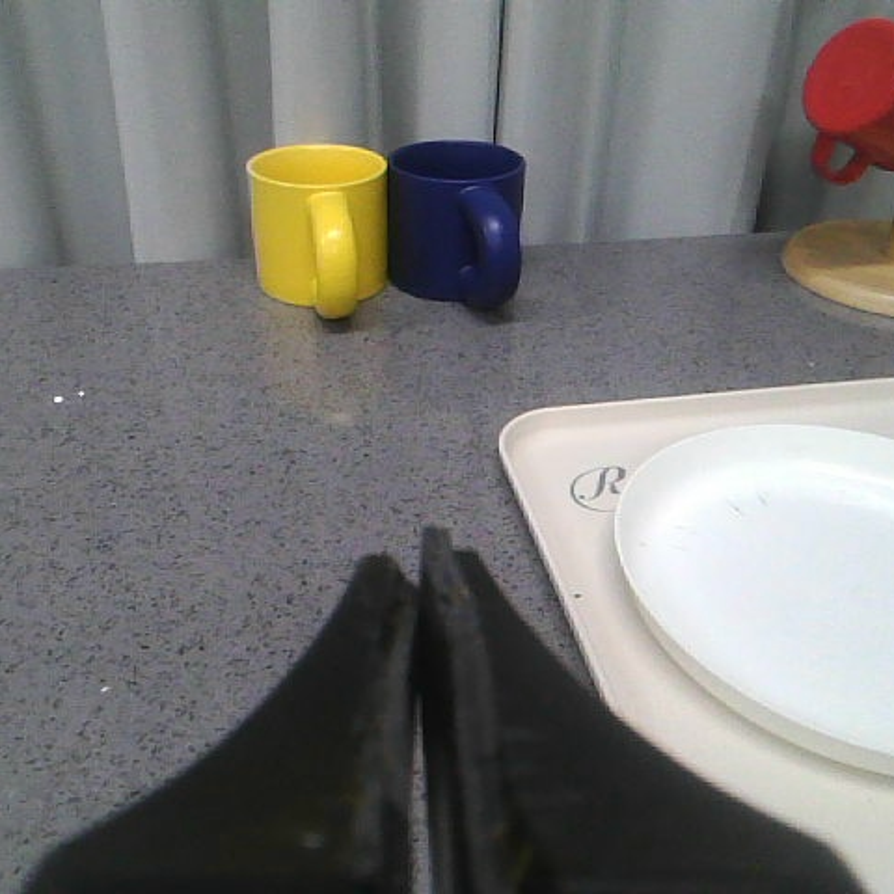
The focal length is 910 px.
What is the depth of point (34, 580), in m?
0.367
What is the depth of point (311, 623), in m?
0.348
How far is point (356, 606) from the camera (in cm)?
10.3
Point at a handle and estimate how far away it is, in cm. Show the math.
Pixel: (336, 261)
Edge pixels: (329, 192), (338, 318)
Size in pixels = sqrt((338 - 329)^2 + (318 - 192)^2) = 126 px
Real size ≈ 7.4 cm
Distance = focal length * real size / size in pixels = 910 * 7.4 / 126 = 53.4 cm
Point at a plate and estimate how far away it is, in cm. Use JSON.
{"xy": [816, 568], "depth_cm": 37.1}
